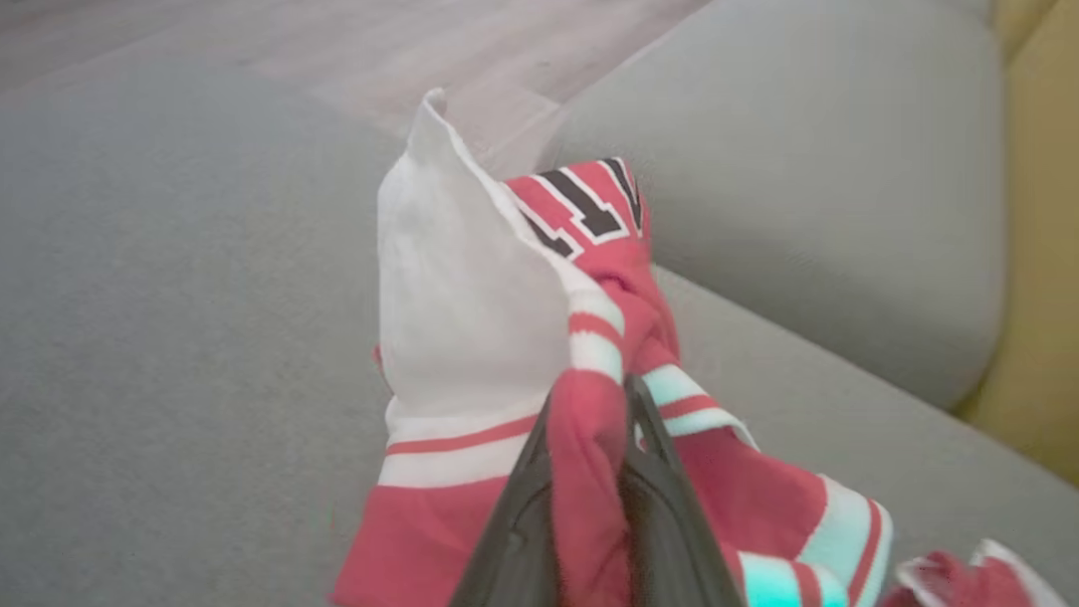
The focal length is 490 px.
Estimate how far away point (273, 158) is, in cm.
41.3
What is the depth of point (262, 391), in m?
0.28
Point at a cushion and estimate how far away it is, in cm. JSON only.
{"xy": [799, 122], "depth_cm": 61.0}
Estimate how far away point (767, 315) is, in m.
0.54
